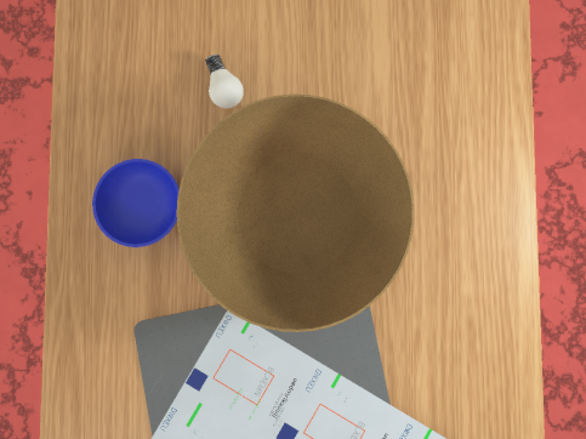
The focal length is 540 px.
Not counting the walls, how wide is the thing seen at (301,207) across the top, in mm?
194 mm

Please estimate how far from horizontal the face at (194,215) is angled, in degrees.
77 degrees

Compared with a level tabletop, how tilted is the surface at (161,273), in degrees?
0 degrees

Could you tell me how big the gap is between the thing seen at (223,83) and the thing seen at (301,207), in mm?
43 mm

